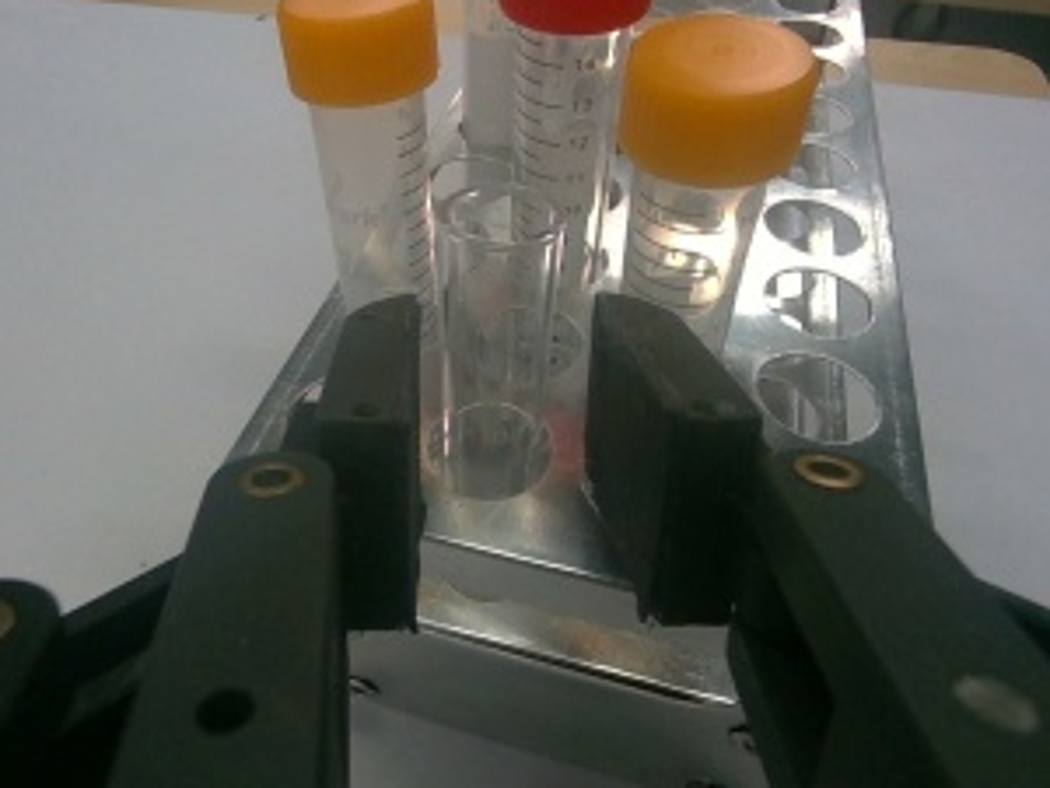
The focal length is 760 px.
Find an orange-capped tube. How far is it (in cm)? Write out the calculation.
Position in the image: (722, 68)
Edges: (648, 300), (742, 17)
Span in pixels = √((742 − 648)² + (300 − 17)²) = 298 px
Real span ≈ 3.4 cm
Depth = focal length × real span ÷ span in pixels = 760 × 3.4 ÷ 298 = 8.7 cm
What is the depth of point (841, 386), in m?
0.123
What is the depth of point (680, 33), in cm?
8.6
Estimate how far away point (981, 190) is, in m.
0.289
